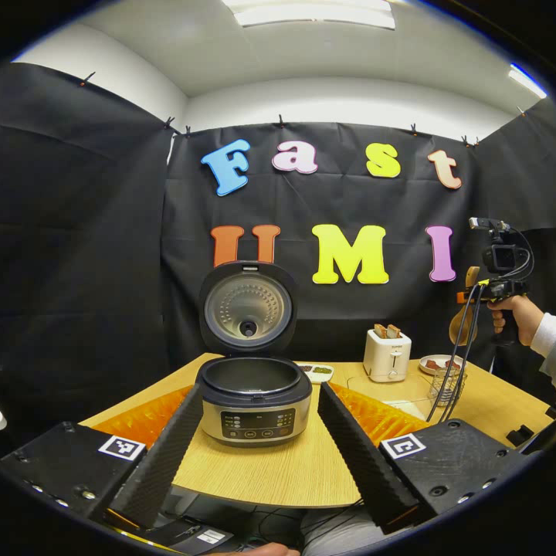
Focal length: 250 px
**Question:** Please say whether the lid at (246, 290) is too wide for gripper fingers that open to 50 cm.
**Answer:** no

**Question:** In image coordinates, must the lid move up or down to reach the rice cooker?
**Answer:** down

